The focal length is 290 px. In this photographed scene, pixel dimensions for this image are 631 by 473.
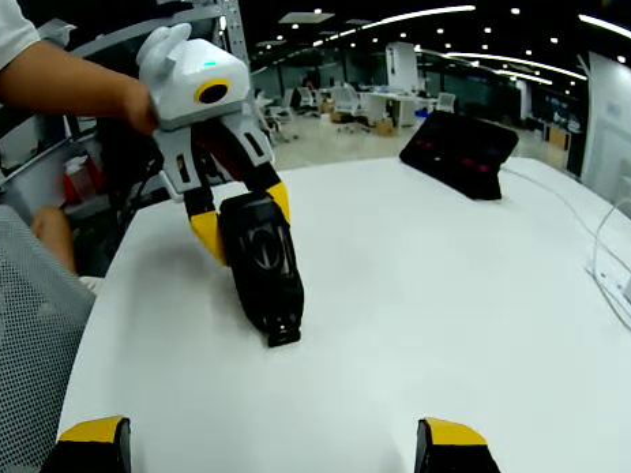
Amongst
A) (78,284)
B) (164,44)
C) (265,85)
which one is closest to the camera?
(164,44)

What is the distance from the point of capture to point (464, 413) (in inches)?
5.38

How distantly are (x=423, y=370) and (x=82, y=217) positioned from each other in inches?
46.18

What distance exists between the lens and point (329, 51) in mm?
5002

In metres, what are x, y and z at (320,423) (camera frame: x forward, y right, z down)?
(0.140, 0.006, 0.106)

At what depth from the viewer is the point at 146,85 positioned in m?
0.185

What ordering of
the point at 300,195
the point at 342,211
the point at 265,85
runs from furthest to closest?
the point at 265,85 > the point at 300,195 > the point at 342,211

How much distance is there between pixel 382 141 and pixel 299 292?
3863 mm

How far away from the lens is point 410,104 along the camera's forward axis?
3919 mm

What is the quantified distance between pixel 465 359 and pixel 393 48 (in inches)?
240.52

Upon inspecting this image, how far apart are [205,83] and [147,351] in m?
0.210

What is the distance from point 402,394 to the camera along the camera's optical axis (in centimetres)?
15.4

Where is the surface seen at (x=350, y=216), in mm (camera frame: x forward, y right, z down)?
(360, 44, -26)

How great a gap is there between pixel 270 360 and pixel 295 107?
5598mm

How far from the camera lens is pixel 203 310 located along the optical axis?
8.93 inches

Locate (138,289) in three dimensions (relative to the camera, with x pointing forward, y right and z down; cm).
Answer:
(25.7, -18.4, 5.1)

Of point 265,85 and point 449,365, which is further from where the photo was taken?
point 265,85

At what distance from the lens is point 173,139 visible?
21.7cm

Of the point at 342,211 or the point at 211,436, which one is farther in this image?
the point at 342,211

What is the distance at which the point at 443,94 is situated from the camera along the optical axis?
4208 millimetres

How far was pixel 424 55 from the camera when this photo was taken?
15.209ft

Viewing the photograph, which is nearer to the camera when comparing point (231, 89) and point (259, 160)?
point (231, 89)

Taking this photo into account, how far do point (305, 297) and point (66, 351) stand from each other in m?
0.252
